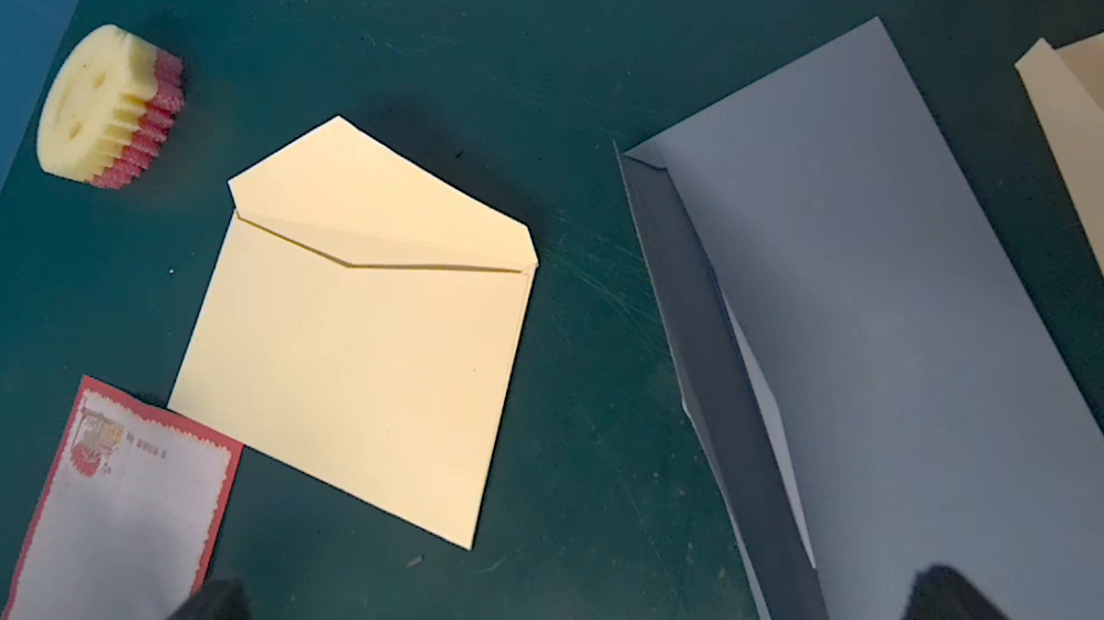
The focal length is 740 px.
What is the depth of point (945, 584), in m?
0.080
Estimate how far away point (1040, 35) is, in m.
0.246
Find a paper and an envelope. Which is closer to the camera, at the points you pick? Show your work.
Paper: at (806, 210), depth: about 26.7 cm
Envelope: at (356, 335), depth: about 36.1 cm
Depths: 26.7 < 36.1
Answer: paper
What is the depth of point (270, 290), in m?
0.405
